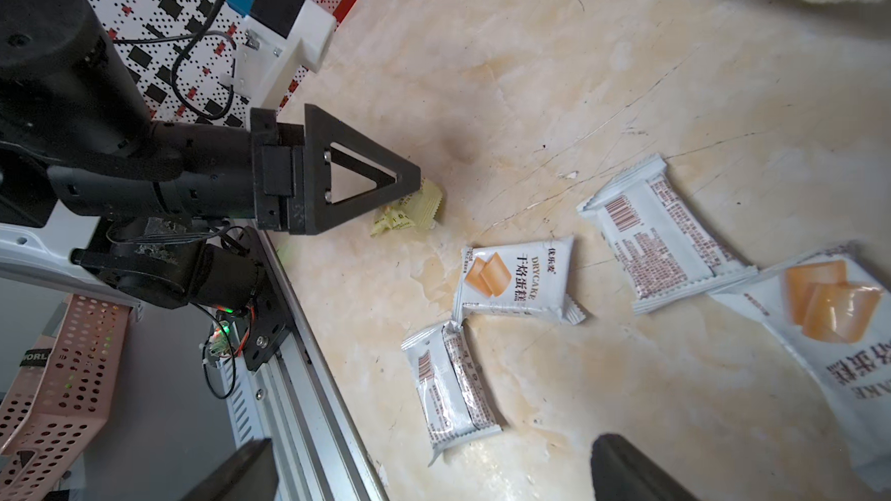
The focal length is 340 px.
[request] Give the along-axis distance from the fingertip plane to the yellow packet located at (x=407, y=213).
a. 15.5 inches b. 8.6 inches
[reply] b
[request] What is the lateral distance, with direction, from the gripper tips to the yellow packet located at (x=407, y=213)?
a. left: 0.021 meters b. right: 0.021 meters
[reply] a
